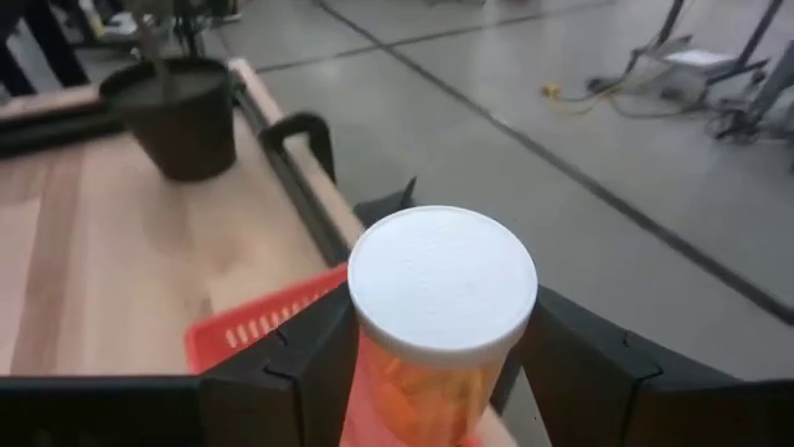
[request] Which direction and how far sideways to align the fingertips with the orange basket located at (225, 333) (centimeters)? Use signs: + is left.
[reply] 11.3
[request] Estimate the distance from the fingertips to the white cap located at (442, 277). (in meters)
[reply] 0.020
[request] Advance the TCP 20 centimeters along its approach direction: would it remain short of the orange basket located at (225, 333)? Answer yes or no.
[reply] No
